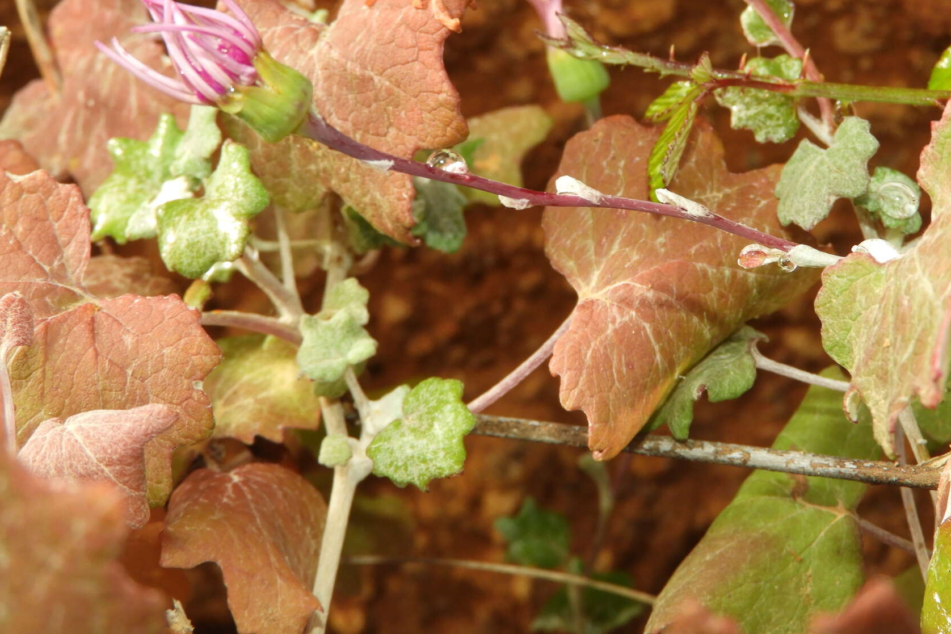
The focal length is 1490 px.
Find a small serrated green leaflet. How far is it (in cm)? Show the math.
Pixel: (211, 217)
Endpoints: (172, 271), (249, 151)
Apparent size = √((249 - 172)² + (271 - 151)²) = 143 px
Actual size ≈ 2.2 cm
Distance = focal length · actual size / apparent size = 1490 · 2.2 / 143 = 22.9 cm
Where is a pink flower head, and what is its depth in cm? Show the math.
Pixel: (195, 45)
Endpoints: (96, 41), (253, 59)
Apparent size = √((253 - 96)² + (59 - 41)²) = 158 px
Actual size ≈ 2.1 cm
Distance = focal length · actual size / apparent size = 1490 · 2.1 / 158 = 19.8 cm
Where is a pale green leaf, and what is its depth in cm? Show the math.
Pixel: (424, 435)
Endpoints: (391, 481), (462, 384)
Apparent size = √((462 - 391)² + (481 - 384)²) = 120 px
Actual size ≈ 1.8 cm
Distance = focal length · actual size / apparent size = 1490 · 1.8 / 120 = 22.4 cm
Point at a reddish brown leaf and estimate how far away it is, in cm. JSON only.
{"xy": [937, 267], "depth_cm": 18.2}
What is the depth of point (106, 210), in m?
0.246
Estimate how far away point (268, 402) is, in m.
0.250
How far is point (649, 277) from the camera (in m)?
0.229
